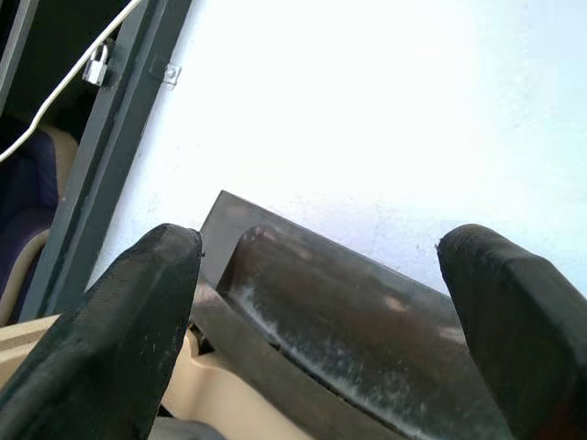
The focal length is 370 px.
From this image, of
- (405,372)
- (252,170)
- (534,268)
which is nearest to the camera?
(534,268)

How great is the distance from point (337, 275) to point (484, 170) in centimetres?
25.9

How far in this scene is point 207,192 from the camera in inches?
25.47

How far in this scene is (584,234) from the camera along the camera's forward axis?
16.42 inches

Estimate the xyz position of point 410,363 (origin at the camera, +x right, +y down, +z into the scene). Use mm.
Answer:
(103, 130, 324)

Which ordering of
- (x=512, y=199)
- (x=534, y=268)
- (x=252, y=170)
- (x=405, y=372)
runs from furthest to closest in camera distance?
(x=252, y=170), (x=512, y=199), (x=405, y=372), (x=534, y=268)

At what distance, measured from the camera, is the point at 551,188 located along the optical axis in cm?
43.6

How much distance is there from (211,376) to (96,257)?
47.7cm

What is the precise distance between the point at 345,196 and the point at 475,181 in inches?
6.81

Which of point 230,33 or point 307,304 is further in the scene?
point 230,33

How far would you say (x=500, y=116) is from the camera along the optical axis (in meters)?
0.465

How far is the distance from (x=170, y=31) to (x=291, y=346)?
0.637 meters

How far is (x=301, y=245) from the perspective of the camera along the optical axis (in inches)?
14.33

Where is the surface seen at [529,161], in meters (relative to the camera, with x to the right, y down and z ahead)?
(0.287, -0.065, 0.448)

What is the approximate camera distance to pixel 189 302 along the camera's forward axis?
0.306 ft

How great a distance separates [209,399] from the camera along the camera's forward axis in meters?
0.387

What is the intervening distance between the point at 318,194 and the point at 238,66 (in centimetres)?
28.3

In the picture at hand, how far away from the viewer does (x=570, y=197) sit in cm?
42.7

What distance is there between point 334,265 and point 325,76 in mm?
351

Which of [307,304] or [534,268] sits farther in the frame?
[307,304]

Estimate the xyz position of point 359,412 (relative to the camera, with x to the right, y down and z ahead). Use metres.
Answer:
(0.059, 0.174, 0.325)

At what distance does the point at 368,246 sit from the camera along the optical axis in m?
0.521

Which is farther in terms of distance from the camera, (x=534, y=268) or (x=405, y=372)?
(x=405, y=372)
